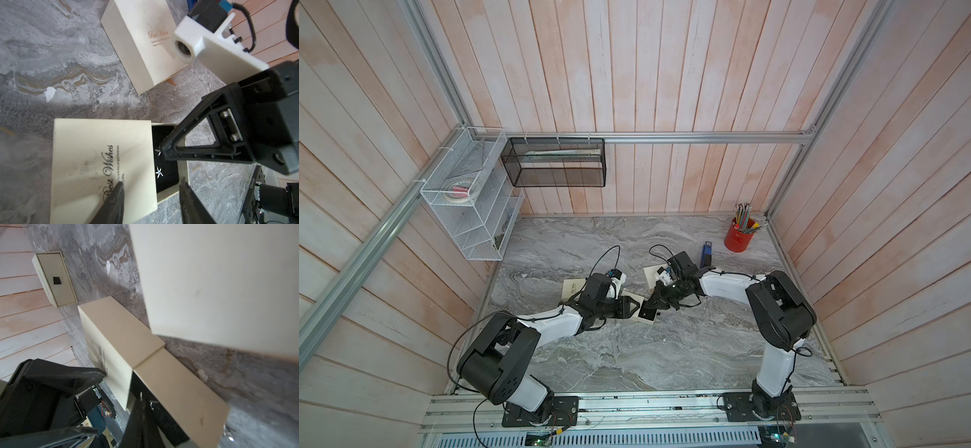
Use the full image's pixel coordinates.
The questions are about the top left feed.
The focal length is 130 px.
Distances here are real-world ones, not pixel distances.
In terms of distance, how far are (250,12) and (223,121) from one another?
2.060 feet

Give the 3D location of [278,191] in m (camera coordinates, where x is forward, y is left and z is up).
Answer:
(0.314, -0.335, -0.191)

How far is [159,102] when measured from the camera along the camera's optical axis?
18.9 centimetres

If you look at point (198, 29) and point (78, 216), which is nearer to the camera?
point (78, 216)

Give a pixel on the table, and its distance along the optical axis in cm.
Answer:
[33,77], 10.5 cm

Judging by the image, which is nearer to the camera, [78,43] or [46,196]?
[46,196]

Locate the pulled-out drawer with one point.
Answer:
(183, 171)

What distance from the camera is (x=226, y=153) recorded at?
109 millimetres

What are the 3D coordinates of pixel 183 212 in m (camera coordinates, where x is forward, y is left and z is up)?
(0.083, -0.023, -0.064)

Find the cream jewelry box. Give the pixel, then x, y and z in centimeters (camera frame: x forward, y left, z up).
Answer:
[92,164], at (8.7, 4.0, -3.5)

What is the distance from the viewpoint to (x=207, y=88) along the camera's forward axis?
288 millimetres

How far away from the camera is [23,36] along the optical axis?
106mm

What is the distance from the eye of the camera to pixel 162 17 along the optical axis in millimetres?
166

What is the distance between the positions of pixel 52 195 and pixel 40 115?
6.2 cm

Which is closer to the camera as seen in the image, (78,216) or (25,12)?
(78,216)

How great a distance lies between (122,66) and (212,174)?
24.6 centimetres

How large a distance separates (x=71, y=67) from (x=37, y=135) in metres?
0.06

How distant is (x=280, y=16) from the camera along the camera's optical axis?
44.3 centimetres

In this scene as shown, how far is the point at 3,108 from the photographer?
9.2 centimetres

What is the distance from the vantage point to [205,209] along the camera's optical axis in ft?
0.21
